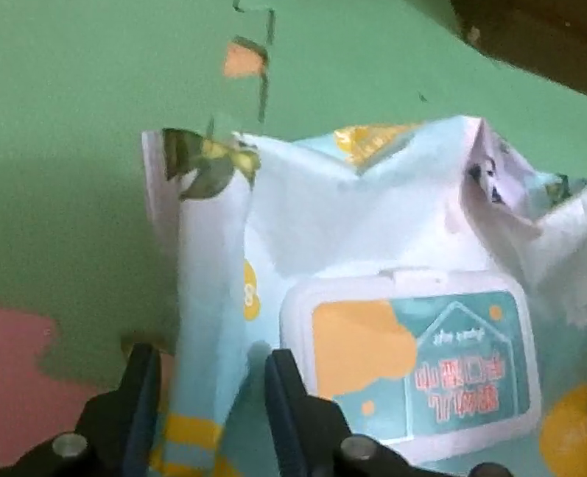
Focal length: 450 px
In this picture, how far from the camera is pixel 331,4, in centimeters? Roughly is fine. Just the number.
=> 25
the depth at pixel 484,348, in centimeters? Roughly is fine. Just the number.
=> 14
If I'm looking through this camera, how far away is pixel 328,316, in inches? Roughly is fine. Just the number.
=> 5
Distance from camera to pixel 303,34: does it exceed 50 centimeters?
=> Nope.
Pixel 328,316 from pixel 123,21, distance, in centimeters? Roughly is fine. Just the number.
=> 19
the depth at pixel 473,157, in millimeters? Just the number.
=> 157
